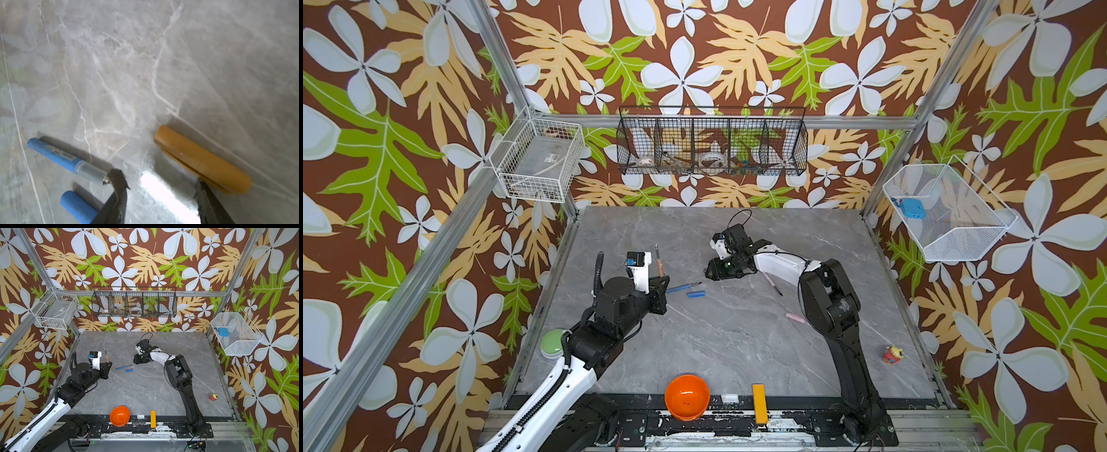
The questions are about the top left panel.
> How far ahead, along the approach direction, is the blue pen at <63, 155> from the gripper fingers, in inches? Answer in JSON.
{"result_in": 1.8}
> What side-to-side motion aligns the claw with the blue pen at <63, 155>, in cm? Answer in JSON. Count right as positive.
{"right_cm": -9.0}
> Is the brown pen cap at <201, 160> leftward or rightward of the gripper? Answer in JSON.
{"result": "right"}
